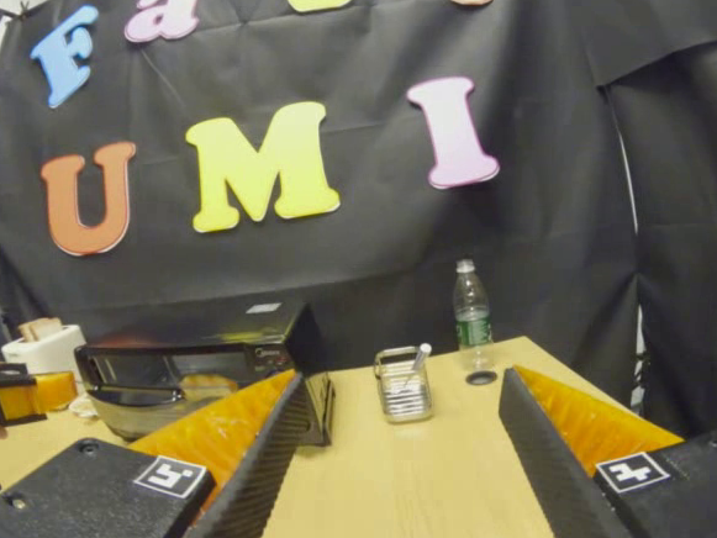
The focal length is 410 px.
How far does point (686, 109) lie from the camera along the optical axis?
0.565 meters

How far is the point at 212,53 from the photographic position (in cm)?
83.8

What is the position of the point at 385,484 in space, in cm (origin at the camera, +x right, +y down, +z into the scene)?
(2.5, 29.6, 41.0)

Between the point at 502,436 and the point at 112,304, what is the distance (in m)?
0.944

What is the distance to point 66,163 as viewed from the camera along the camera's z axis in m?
0.828

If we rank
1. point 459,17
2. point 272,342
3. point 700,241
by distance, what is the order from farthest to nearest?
point 459,17 → point 700,241 → point 272,342

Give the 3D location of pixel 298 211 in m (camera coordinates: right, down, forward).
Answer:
(-0.140, -0.147, 0.893)

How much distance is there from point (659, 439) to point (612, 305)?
1.018 meters

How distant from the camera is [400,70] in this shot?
2.787 ft

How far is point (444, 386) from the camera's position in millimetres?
657

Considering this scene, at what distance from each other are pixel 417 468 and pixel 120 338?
471 mm

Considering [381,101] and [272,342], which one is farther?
[381,101]

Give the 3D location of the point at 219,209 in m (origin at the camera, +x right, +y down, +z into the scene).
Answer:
(-0.334, -0.153, 0.892)

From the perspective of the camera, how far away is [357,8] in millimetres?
827

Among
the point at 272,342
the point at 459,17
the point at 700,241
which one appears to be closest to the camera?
the point at 272,342

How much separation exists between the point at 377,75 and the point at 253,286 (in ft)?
2.124

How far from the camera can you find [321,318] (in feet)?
2.994

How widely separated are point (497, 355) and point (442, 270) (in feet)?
0.867

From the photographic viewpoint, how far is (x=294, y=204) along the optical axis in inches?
35.10

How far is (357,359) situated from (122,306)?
0.620m

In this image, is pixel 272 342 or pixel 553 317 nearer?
pixel 272 342

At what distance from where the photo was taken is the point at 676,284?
73.8 cm
